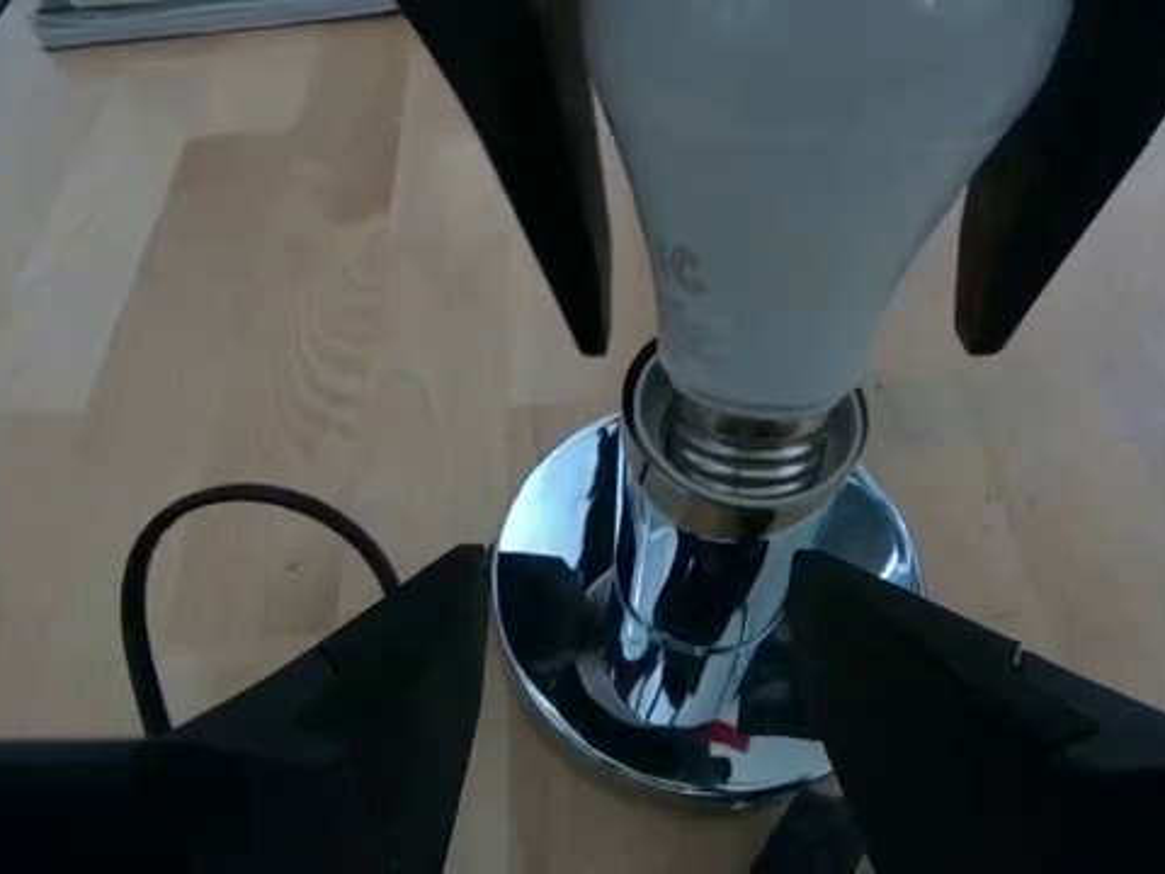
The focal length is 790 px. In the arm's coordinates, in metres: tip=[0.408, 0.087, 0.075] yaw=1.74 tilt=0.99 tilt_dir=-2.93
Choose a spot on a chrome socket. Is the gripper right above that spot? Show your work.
Chrome socket: pixel (714, 644)
Going straight down, the gripper lands at: (627, 724)
Error right in the picture ≈ 0.018 m
Error up in the picture ≈ 0.013 m
Picture right, in the arm's axes = (cos(yaw), sin(yaw)) = (cos(1.74), sin(1.74)) = (-0.168, 0.986)
Picture up, in the arm's axes = (-sin(yaw), cos(yaw)) = (-0.986, -0.168)
Move = error right × picture right + error up × picture up = 0.018 × (-0.168, 0.986) + 0.013 × (-0.986, -0.168) = (-0.016, 0.016) m
Target = tip + move = (0.408, 0.087) + (-0.016, 0.016) = (0.392, 0.103) m
Length of the move = √((-0.016)² + 0.016²) = 0.023 m
Lined up (within 0.02 m)? 0.023 ≥ 0.02, so no
